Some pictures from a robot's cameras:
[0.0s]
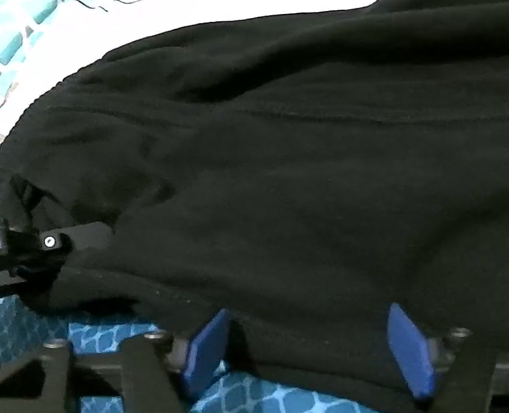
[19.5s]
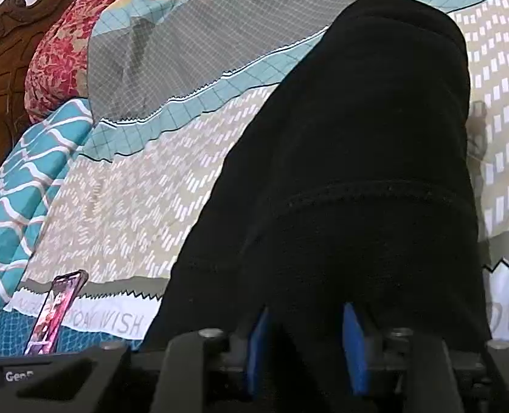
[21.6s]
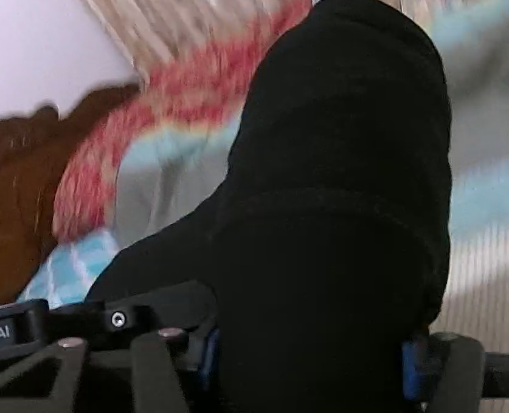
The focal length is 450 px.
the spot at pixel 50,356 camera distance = 8.4cm
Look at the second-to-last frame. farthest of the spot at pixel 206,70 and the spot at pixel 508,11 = the spot at pixel 206,70
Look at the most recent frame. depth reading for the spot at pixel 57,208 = 113.1cm
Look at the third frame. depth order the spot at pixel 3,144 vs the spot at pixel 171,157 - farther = the spot at pixel 3,144
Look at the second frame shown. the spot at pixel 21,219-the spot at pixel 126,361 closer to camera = the spot at pixel 126,361
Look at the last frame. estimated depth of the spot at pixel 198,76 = 126.3cm
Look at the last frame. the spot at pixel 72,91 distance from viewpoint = 154.6cm
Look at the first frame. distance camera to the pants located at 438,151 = 14.1cm
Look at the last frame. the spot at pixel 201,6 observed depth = 139.2cm
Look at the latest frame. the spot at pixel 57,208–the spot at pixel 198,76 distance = 53.7cm
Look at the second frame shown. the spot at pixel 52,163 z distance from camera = 81.8cm
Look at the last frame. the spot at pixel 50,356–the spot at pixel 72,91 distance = 165.6cm
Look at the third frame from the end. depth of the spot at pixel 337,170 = 15.4cm
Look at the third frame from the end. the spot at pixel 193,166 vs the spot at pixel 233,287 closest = the spot at pixel 233,287
